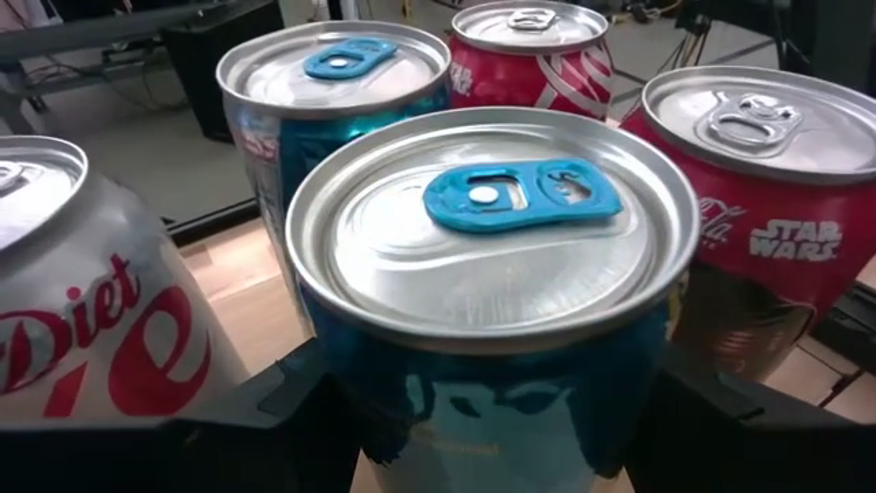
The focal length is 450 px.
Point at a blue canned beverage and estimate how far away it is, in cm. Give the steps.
Location: (494, 225)
Edge pixels: (303, 299), (665, 299)
Apparent size = 665 - 303 = 362 px
Real size ≈ 5.0 cm
Depth = focal length · real size / apparent size = 450 · 5.0 / 362 = 6.2 cm
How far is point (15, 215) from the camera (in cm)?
7.8
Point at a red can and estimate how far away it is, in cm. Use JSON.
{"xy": [527, 45], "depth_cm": 13.1}
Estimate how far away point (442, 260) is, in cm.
6.5
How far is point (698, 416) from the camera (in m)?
0.063
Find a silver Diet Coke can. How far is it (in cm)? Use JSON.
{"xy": [117, 349], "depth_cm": 8.7}
